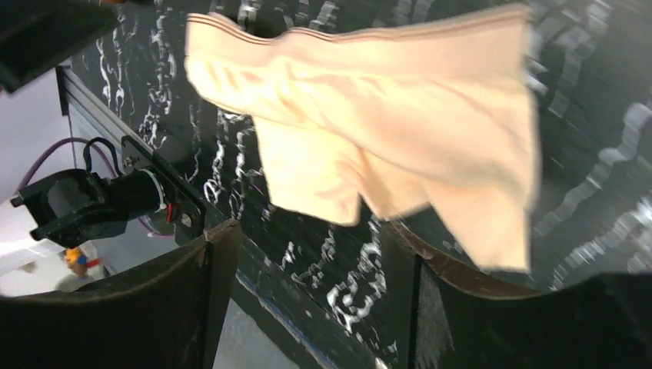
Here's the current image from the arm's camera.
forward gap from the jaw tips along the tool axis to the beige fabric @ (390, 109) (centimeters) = 9.3
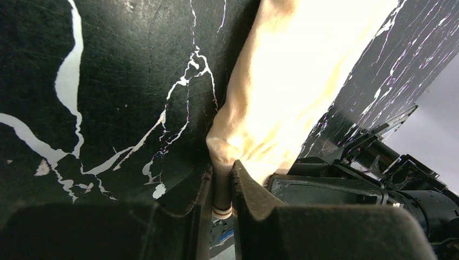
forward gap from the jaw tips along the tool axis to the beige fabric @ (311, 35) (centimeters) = 2.7
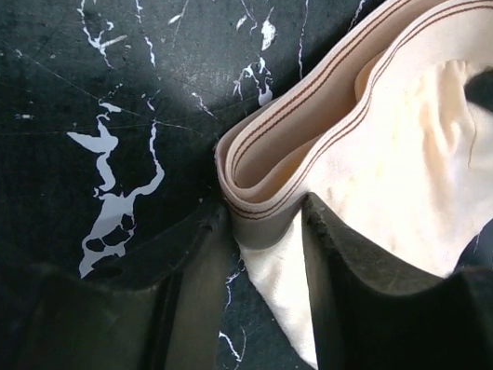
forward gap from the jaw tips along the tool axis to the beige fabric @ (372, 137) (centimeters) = 2.8
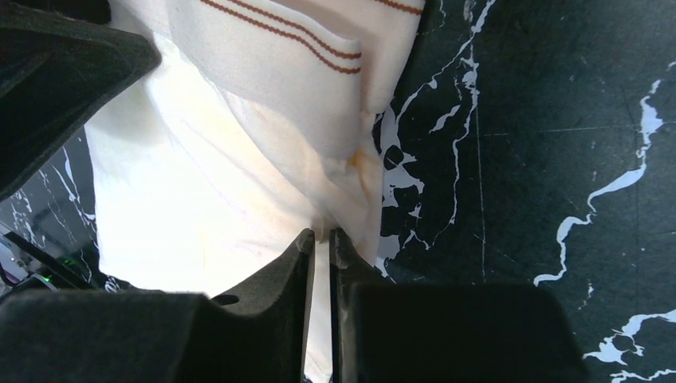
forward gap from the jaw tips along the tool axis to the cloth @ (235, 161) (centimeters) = 2.4
